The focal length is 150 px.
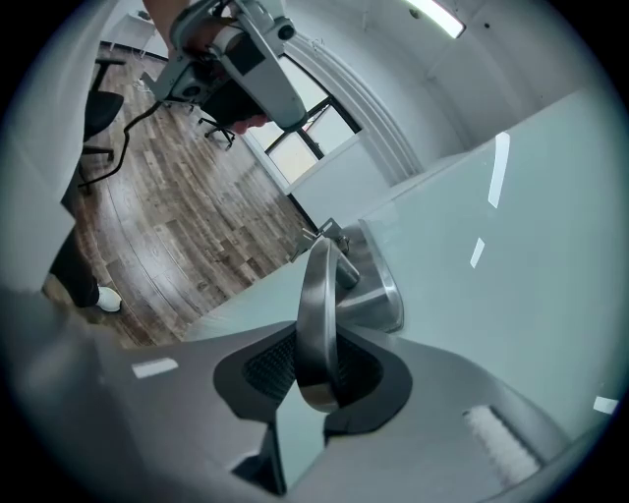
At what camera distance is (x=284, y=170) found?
2.404 metres

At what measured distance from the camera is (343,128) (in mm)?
2052

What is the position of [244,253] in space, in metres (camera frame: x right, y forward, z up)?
(-0.642, 1.242, -0.041)

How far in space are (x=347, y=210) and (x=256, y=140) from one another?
2117 mm

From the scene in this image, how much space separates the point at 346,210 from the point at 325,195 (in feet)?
1.375

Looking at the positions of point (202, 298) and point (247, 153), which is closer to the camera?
point (202, 298)

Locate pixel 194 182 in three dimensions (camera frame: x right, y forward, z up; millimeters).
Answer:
(-1146, 1086, 631)

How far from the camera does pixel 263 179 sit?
6.922 ft

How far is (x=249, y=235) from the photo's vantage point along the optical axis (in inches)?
54.66

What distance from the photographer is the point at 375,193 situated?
2.121 metres

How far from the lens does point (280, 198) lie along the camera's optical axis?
222.3cm

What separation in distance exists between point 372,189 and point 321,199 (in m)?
0.826

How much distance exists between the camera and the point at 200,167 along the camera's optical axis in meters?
1.202

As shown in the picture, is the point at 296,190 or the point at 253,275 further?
the point at 296,190

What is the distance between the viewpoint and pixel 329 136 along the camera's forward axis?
215.5 centimetres

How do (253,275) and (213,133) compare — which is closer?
(253,275)

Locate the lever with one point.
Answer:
[316,314]

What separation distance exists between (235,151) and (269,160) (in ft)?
2.151

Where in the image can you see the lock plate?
(378, 284)
